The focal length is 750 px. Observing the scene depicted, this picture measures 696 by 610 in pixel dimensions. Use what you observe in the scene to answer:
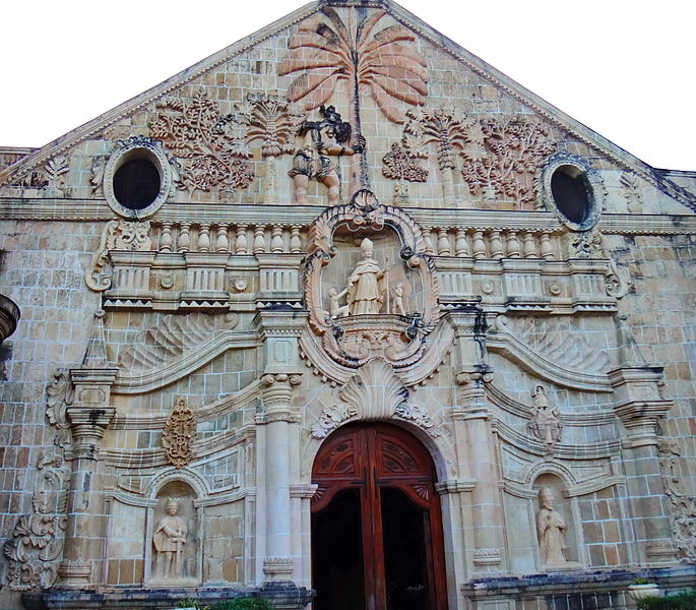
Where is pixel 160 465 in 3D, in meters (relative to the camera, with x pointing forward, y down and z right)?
(11.12, 2.37, -2.78)

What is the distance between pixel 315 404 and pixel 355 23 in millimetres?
7490

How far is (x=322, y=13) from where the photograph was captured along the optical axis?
14.4m

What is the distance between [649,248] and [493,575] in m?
6.69

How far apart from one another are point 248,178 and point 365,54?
3.49 meters

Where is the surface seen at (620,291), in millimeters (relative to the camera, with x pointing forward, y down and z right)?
(13312, -243, 4821)

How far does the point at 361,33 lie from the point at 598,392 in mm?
7935

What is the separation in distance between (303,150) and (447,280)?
11.1ft

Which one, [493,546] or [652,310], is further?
[652,310]

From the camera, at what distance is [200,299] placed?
11984mm

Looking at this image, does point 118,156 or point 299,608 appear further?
point 118,156

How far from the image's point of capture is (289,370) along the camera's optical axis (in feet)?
37.1

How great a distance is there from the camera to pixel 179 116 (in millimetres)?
13102

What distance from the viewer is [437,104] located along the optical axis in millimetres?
14117

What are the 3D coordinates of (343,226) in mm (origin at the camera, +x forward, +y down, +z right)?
(12789, -1339, -69)

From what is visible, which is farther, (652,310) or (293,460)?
(652,310)

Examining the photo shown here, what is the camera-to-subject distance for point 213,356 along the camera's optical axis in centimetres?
1170

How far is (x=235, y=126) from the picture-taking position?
13.2 metres

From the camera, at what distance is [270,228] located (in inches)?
499

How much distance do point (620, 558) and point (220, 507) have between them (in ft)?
20.6

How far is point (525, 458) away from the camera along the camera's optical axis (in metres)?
12.1
